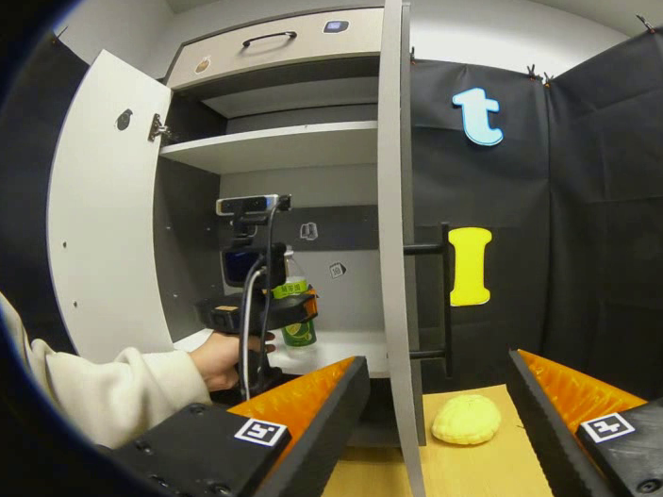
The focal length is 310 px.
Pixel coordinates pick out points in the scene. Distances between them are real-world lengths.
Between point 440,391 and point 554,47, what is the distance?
2426mm

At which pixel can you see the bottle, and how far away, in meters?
(298, 332), 0.475 meters

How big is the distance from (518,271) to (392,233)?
1.02 metres

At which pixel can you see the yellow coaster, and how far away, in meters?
[466, 421], 0.563 meters

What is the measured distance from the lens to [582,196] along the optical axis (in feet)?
2.53

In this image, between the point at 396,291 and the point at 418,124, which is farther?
the point at 418,124

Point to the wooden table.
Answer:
(477, 488)

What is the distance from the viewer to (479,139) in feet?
3.17

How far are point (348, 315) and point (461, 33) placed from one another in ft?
5.44

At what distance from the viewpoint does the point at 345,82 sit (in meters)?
0.55

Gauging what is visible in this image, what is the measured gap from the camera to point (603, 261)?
2.253 ft

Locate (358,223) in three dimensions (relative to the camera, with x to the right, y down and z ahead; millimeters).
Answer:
(67, -69, 750)

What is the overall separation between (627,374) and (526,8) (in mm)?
2667

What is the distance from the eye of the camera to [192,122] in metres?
0.62

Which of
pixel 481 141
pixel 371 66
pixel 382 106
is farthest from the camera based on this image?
pixel 481 141

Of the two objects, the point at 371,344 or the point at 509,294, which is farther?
the point at 509,294

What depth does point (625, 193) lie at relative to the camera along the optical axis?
57.5 centimetres

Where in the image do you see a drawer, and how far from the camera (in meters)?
(270,45), 0.462 meters

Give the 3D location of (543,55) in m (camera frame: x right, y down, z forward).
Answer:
(1.122, -1.293, 1.087)

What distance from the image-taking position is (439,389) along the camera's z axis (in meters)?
1.04

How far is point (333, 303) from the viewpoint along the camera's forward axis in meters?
0.78
